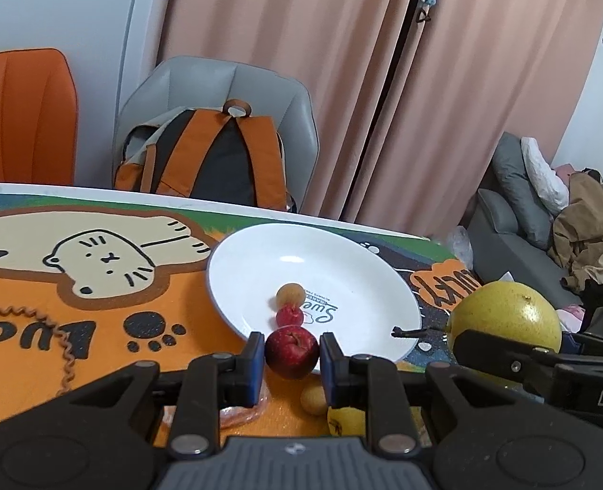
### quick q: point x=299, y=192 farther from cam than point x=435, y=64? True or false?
False

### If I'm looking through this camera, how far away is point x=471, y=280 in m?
0.503 m

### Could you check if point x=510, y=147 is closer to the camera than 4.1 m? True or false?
True

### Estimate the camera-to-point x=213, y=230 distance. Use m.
0.422 m

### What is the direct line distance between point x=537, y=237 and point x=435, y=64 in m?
1.108 m

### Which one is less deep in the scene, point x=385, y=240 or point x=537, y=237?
Point x=385, y=240

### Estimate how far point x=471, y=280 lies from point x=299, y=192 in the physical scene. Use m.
0.425 m

